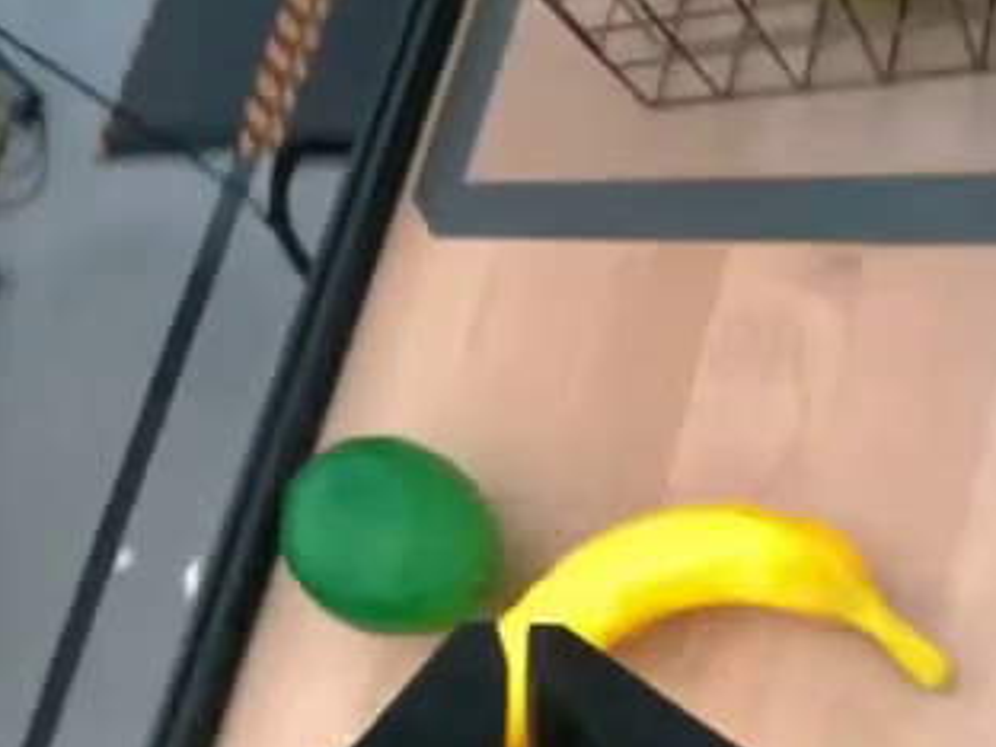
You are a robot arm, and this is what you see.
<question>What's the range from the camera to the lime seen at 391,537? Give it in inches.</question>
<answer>about 13 inches</answer>
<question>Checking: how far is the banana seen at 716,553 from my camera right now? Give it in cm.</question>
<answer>about 31 centimeters</answer>
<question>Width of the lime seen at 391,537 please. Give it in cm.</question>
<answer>about 7 centimeters</answer>
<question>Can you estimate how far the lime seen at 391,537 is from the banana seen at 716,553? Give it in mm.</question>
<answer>about 102 millimeters</answer>
